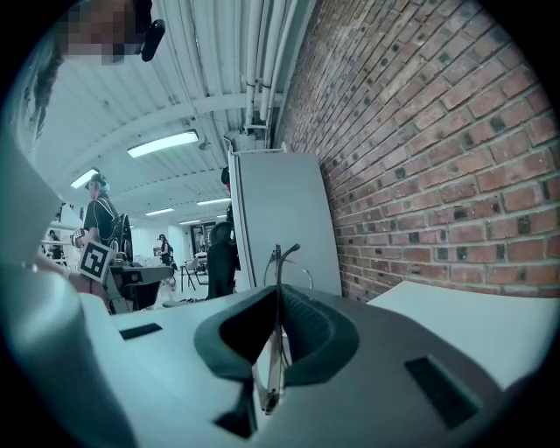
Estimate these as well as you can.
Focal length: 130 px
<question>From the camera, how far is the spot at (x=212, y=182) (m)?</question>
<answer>3.290 m</answer>
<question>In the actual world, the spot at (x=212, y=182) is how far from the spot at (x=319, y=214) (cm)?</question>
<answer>344.2 cm</answer>
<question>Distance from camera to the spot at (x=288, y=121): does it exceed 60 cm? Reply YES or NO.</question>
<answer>YES</answer>
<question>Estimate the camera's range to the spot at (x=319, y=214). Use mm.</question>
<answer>730 mm</answer>
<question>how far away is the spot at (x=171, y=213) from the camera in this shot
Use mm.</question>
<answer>3733 mm</answer>
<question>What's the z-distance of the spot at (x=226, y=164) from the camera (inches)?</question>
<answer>113.4 in</answer>
